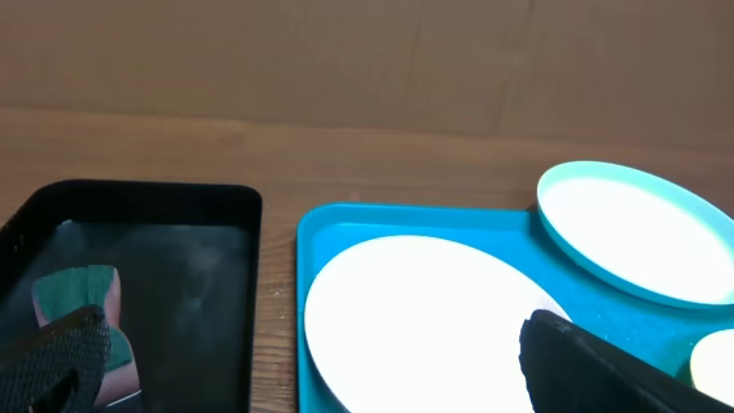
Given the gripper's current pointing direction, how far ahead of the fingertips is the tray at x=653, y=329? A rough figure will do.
17 centimetres
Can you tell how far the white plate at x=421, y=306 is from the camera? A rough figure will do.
32 centimetres
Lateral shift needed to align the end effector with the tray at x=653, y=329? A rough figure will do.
Right 26 centimetres
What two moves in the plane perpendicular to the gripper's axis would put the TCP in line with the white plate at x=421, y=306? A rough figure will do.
Right 8 centimetres and down 15 centimetres
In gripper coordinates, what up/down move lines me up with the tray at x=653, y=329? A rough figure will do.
Down 17 centimetres
